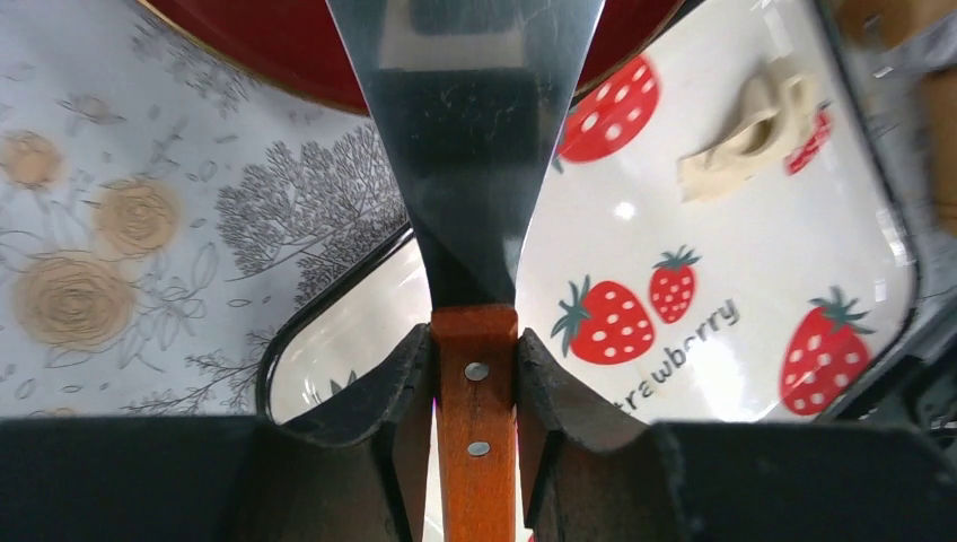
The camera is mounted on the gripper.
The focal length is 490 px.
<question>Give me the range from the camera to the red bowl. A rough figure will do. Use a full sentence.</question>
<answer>Looking through the camera, the red bowl is about 0.20 meters away.</answer>
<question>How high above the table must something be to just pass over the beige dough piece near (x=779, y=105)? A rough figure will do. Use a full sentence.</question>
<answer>Measured up from the table, the highest point of the beige dough piece near (x=779, y=105) is at 0.02 meters.</answer>
